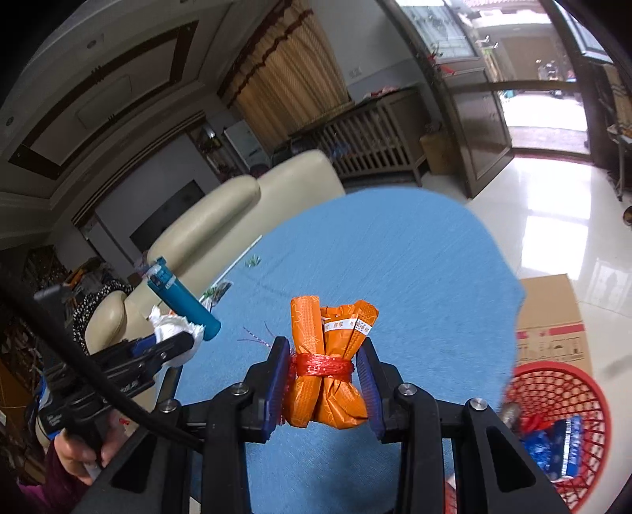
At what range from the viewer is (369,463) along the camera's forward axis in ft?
0.629

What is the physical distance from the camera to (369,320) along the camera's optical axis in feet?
0.389

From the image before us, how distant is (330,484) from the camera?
0.189 m

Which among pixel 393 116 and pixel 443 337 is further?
pixel 393 116

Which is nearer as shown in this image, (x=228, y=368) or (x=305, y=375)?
(x=305, y=375)

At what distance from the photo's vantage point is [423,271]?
1.199 feet

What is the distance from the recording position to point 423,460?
0.046 meters

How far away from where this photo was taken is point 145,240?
3.447 metres

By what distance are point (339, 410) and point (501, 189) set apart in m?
1.910

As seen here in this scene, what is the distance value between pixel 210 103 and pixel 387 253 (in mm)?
5100

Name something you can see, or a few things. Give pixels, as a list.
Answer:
- blue packet [553, 446]

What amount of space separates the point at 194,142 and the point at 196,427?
16.348ft

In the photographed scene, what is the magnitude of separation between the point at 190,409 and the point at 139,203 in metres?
4.694

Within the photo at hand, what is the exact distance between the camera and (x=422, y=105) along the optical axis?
172.7 centimetres

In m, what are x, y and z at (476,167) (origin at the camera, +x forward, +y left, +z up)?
(1.331, -1.108, 0.785)

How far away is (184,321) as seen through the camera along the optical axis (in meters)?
0.206

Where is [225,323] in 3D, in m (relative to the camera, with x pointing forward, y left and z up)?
(0.556, 0.230, -0.109)

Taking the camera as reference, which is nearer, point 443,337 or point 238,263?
point 443,337
